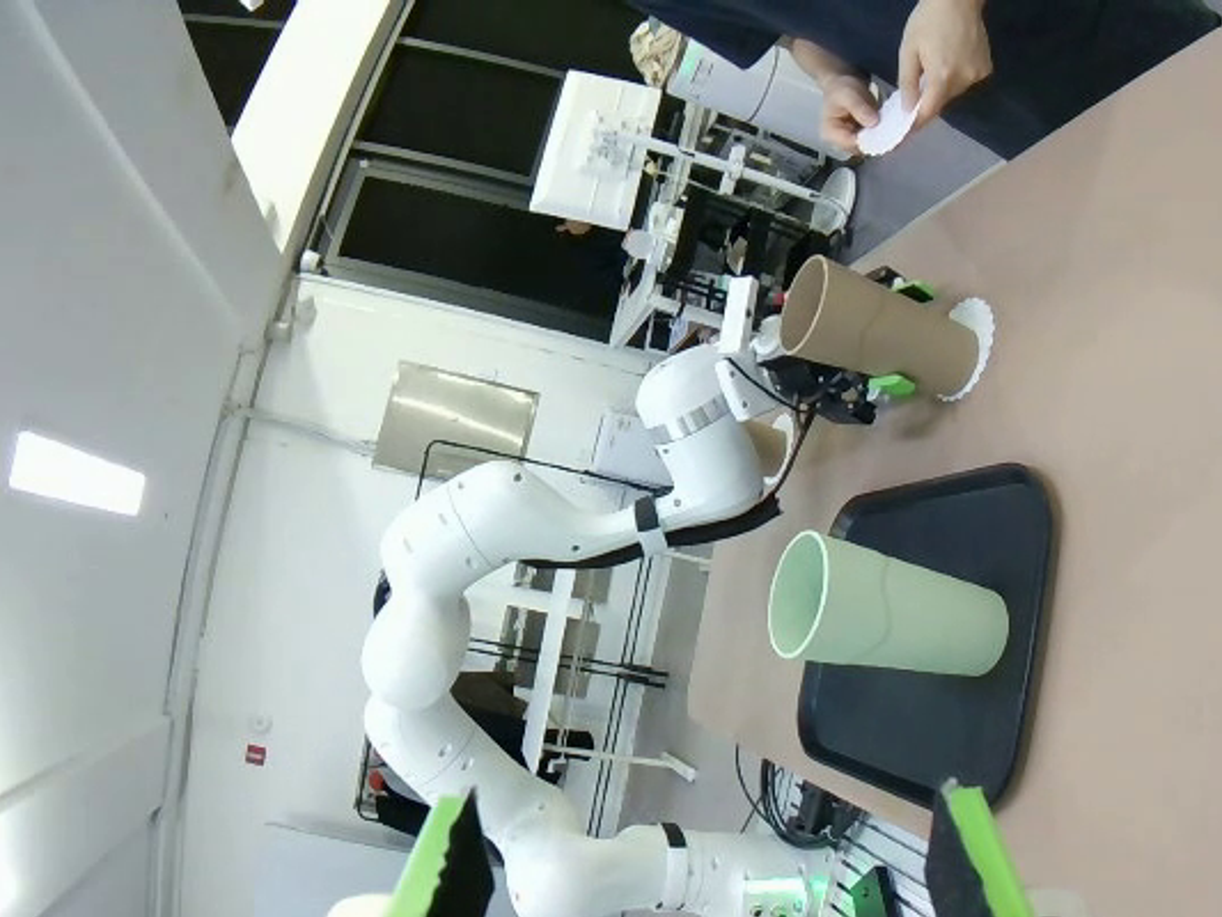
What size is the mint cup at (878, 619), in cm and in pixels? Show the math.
True size ≈ 17.5 cm
Edges: (771, 586), (999, 656)
Size in pixels = √((999 - 771)² + (656 - 586)²) = 239 px
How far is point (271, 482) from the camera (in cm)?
408.6
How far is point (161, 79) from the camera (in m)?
2.078
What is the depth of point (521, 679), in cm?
409.3
